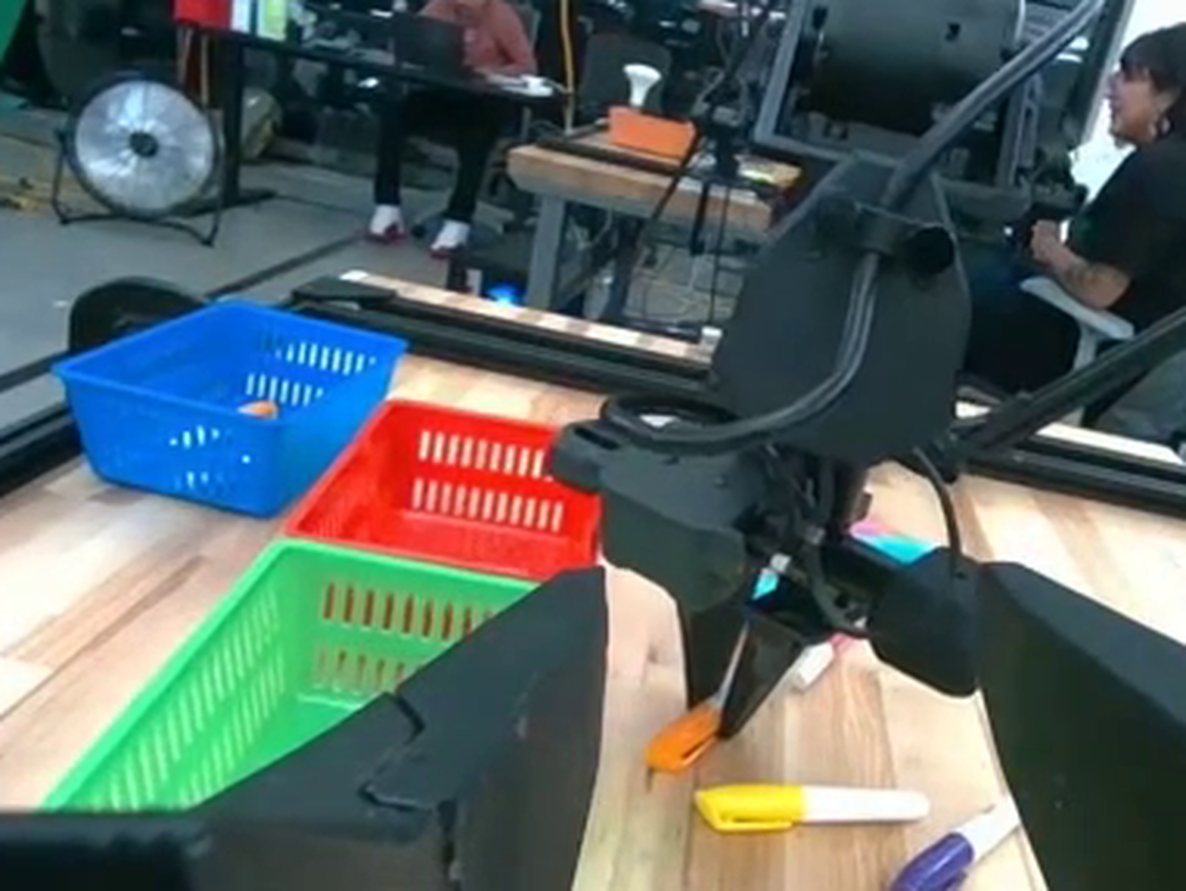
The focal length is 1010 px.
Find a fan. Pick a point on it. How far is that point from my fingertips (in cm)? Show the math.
Where the fingertips would meet: pixel (801, 617), depth: about 11.0 cm
Fan: pixel (138, 141), depth: about 350.7 cm
Ahead = object depth - fingertip depth = 350.7 - 11.0 = 339.7 cm
Right of the fingertips: about -201.3 cm
Down from the fingertips: about -107.5 cm
Total distance = sqrt(ahead^2 + right^2 + down^2) = sqrt(339.7^2 + (-201.3)^2 + (-107.5)^2) = 409.2 cm
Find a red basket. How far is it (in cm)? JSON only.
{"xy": [442, 495], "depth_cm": 50.9}
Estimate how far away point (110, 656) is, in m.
0.364
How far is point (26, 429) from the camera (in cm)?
47.2
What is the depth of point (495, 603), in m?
0.356
